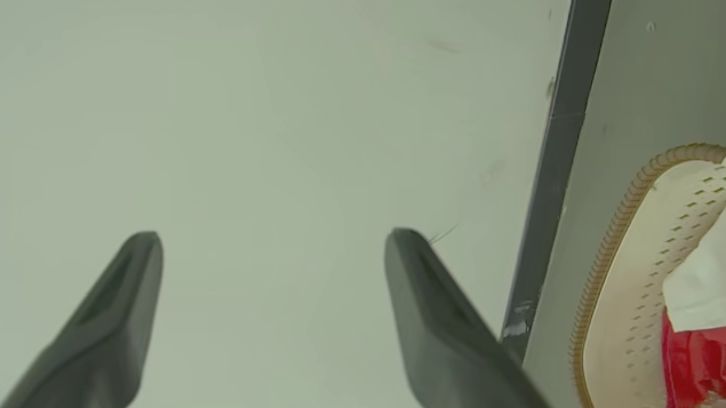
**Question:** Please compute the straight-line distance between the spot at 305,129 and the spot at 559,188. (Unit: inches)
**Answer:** about 13.6 inches

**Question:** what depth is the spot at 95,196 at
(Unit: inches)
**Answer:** about 21.3 inches

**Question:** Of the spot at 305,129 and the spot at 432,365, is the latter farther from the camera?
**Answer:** no

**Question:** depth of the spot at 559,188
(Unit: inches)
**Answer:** about 29.9 inches

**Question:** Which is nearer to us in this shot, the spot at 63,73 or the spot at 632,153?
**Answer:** the spot at 63,73

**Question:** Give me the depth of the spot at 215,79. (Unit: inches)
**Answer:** about 20.8 inches

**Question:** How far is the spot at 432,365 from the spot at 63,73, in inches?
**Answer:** about 19.4 inches

